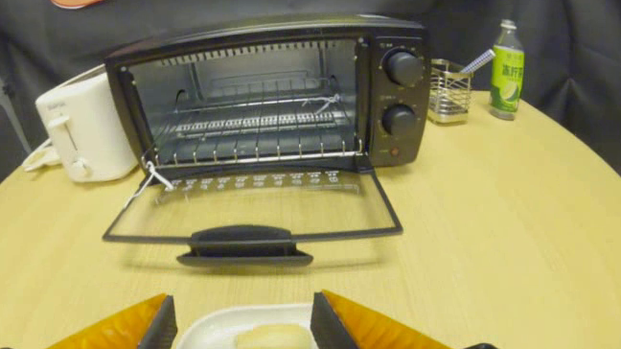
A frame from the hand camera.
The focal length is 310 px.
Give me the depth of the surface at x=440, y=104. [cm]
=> about 46.1cm
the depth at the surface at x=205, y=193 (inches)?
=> about 13.2in
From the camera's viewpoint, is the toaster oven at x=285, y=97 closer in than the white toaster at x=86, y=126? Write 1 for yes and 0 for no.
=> 0
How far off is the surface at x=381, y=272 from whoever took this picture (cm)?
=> about 23.9cm
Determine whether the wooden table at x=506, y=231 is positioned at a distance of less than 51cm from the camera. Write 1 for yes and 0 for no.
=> 1
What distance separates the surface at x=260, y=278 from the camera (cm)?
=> about 23.7cm
